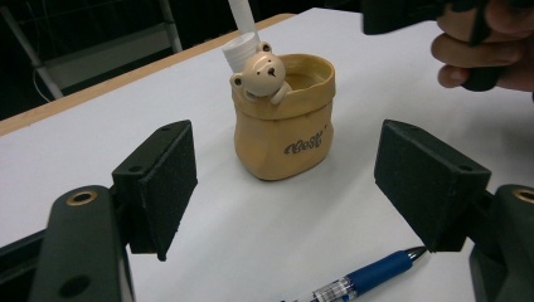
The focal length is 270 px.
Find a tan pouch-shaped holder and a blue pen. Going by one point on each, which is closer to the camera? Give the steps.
Tan pouch-shaped holder: at (284, 131), depth ~ 19.6 cm
Blue pen: at (360, 281), depth ~ 15.0 cm
Comparison: 15.0 < 19.6
Closer: blue pen
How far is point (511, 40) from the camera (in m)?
0.18
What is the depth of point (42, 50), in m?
1.59
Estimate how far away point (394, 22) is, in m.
0.14
